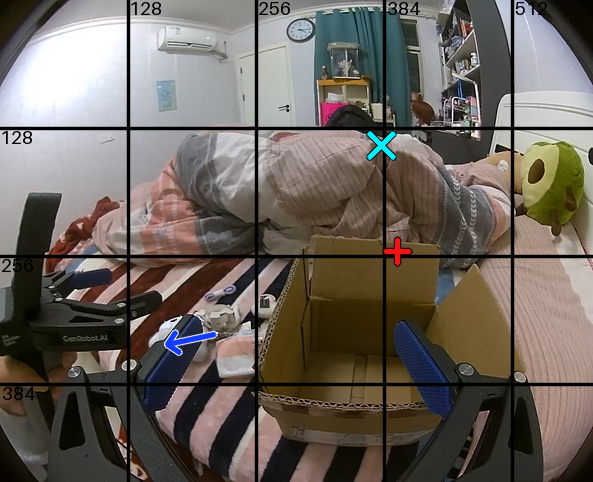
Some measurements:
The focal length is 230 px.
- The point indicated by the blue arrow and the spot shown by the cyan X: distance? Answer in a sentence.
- The estimated distance from the spot shown by the cyan X to the point indicated by the blue arrow is 45.5 cm.
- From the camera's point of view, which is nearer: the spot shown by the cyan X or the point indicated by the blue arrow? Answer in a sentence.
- Out of the spot shown by the cyan X and the point indicated by the blue arrow, closest to the camera is the point indicated by the blue arrow.
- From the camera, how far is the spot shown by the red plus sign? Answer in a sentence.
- The camera is separated from the spot shown by the red plus sign by 23.5 cm.
